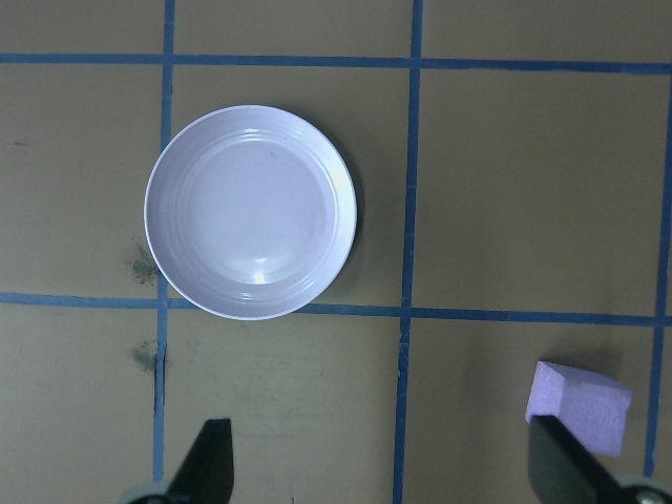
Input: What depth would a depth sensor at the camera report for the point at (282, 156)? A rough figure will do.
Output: Approx. 461 mm.
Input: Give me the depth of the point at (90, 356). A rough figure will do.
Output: Approx. 481 mm.
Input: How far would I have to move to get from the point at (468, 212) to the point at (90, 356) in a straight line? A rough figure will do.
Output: Approx. 396 mm.
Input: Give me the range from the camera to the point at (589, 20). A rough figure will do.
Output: Approx. 449 mm.
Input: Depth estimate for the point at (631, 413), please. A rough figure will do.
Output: Approx. 458 mm.
